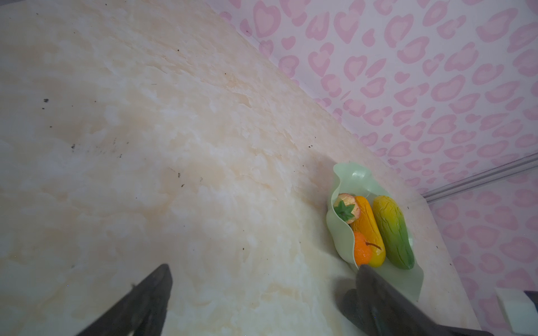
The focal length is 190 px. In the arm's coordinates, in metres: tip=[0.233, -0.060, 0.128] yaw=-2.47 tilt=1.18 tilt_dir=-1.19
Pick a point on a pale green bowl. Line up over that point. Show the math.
Pale green bowl: at (354, 180)
Spot straight below the gripper: (185, 294)
Gap right in the image ≈ 0.283 m
Gap up in the image ≈ 0.190 m
Image right, in the arm's axes = (cos(yaw), sin(yaw)) = (cos(-2.47), sin(-2.47)) = (-0.783, -0.622)
Image up, in the arm's axes = (-sin(yaw), cos(yaw)) = (0.622, -0.783)
Move = gap right × image right + gap up × image up = 0.283 × (-0.783, -0.622) + 0.190 × (0.622, -0.783) = (-0.103, -0.325) m
New position = tip + move = (0.233, -0.060) + (-0.103, -0.325) = (0.130, -0.385) m
Distance to move = √((-0.103)² + (-0.325)²) = 0.341 m
Lined up before moving (within 0.02 m)? 0.341 ≥ 0.02, so no
